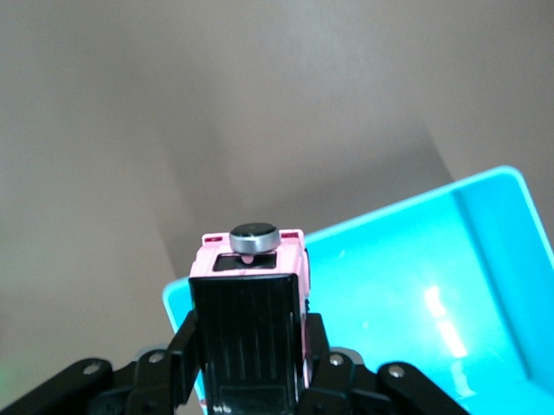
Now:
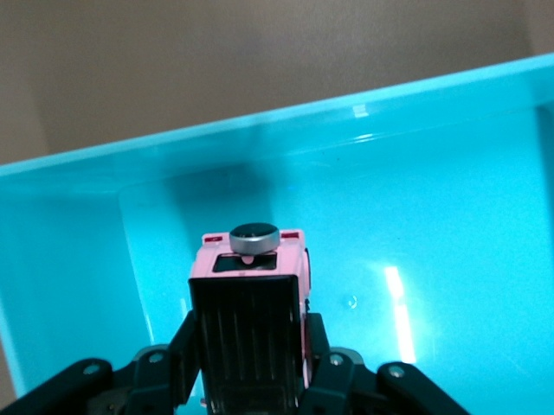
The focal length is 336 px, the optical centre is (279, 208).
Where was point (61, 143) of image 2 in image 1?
[176, 254]
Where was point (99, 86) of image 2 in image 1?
[194, 218]
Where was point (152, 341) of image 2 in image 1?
hidden
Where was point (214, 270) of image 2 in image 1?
moved
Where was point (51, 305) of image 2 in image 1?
hidden
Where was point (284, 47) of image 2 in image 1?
[297, 179]
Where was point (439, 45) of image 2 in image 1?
[386, 163]
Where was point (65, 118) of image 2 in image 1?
[177, 239]
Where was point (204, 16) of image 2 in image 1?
[249, 170]
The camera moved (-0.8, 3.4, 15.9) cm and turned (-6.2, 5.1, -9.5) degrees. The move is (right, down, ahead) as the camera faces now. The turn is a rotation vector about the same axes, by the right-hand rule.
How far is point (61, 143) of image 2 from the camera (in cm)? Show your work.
Match in image 1: (176, 254)
Lens distortion: small
Without the rotation = (176, 254) rotated by (6.2, -5.1, 9.5) degrees = (140, 198)
Shift in x = 140 − 61 = 79 px
Pixels from centre = 140 − 279 = -139 px
Depth = (focal length × move right − pixels from centre × move ahead) / shift = (336 × (-0.8) − (-139) × 15.9) / 79 = (-268.8 − (-2210.1)) / 79 = 1941.3 / 79 = 24.6 cm
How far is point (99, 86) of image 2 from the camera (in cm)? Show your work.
Match in image 1: (194, 218)
Lens distortion: small
Without the rotation = (194, 218) rotated by (6.2, -5.1, 9.5) degrees = (164, 164)
Shift in y = 164 − 86 = 78 px
Pixels from centre = 164 − 208 = -44 px
Depth = (focal length × move down − pixels from centre × move ahead) / shift = (336 × 3.4 − (-44) × 15.9) / 78 = (1142.4 − (-699.6)) / 78 = 1842 / 78 = 23.6 cm
